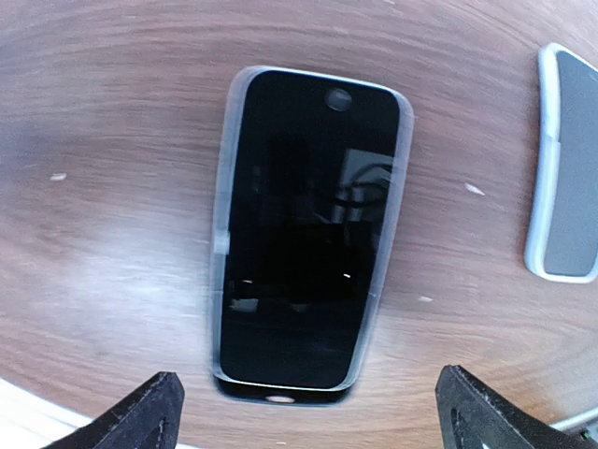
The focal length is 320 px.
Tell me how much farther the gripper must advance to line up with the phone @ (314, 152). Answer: 0.068 meters
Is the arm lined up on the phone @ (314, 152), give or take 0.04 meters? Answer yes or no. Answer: no
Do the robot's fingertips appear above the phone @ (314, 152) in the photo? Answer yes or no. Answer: no
